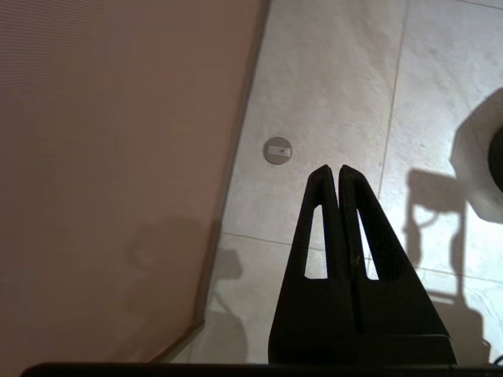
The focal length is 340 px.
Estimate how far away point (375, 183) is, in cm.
70.6
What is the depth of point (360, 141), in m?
0.713
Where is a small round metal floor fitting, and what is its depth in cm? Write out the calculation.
Pixel: (277, 150)
Endpoints: (263, 151), (292, 151)
Apparent size = 292 - 263 = 29 px
Actual size ≈ 5.9 cm
Distance = focal length × actual size / apparent size = 340 × 5.9 / 29 = 69.2 cm
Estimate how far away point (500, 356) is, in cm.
65.6
